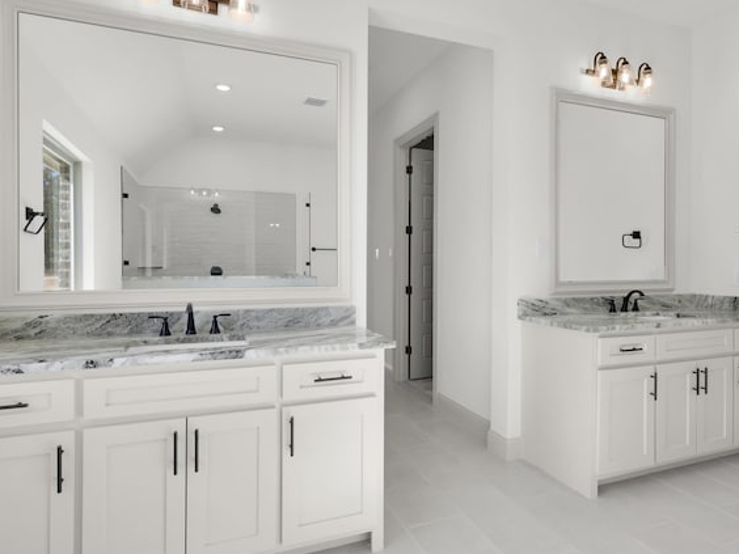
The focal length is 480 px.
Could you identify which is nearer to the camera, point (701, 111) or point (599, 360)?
point (599, 360)

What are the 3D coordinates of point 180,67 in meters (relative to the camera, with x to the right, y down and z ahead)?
(-0.87, -0.97, 2.22)

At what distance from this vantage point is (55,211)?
6.67ft

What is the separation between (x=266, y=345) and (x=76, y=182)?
1.10 m

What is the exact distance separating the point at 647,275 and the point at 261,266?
2.65 meters

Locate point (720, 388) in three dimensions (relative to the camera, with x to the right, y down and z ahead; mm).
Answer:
(2029, 643, 2768)

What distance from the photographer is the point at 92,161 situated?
6.92ft

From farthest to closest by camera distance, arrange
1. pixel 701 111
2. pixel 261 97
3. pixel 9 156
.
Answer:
pixel 701 111
pixel 261 97
pixel 9 156

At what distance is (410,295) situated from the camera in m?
4.74

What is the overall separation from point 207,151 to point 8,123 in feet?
2.49

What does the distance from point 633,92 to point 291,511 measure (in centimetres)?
330

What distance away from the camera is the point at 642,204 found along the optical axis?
10.9 ft

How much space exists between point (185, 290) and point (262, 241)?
1.39 feet

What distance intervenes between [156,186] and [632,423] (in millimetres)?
2636

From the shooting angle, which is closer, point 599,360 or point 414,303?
point 599,360

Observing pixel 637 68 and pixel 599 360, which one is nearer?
pixel 599 360

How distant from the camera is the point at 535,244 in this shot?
9.72 feet

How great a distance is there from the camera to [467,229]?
3.54 metres

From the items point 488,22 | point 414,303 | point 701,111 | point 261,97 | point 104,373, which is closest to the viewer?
point 104,373

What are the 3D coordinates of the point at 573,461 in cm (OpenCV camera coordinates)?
(108, 98, 256)

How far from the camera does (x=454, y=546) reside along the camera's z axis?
6.80 ft

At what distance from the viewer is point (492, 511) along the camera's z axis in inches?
92.7

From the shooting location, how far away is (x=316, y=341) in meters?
1.96
